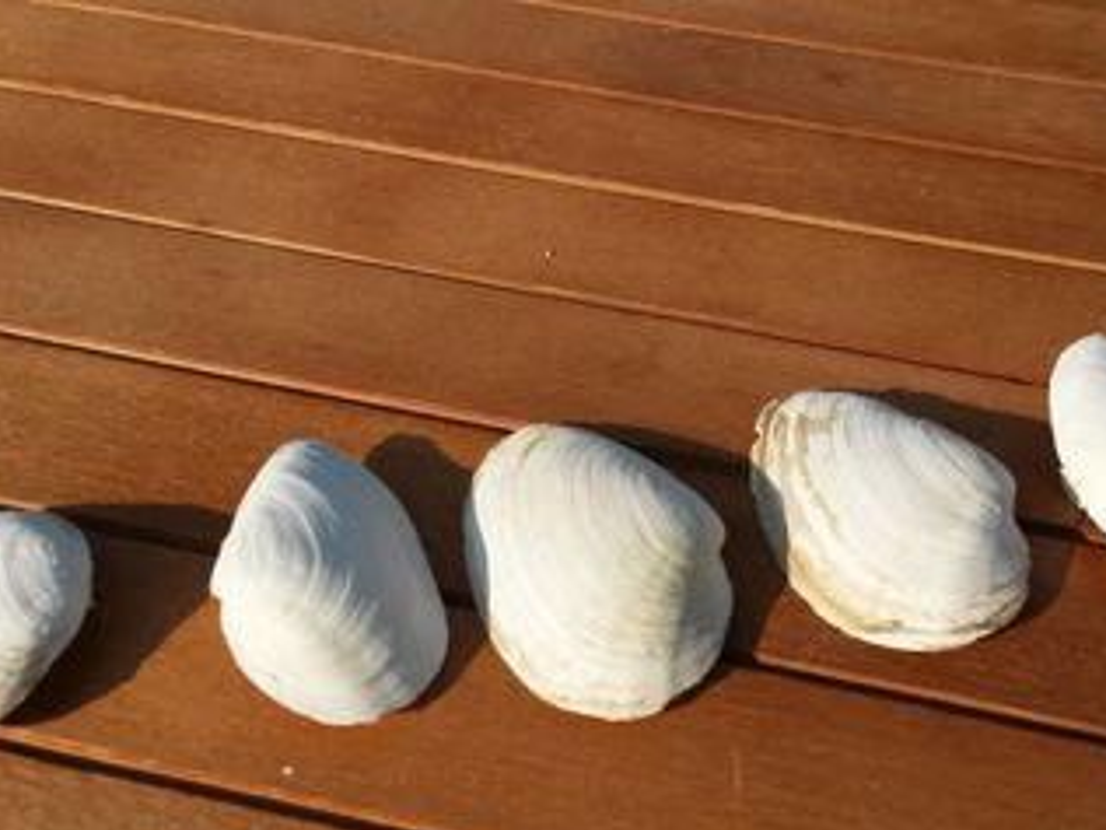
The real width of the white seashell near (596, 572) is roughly 0.057 m.
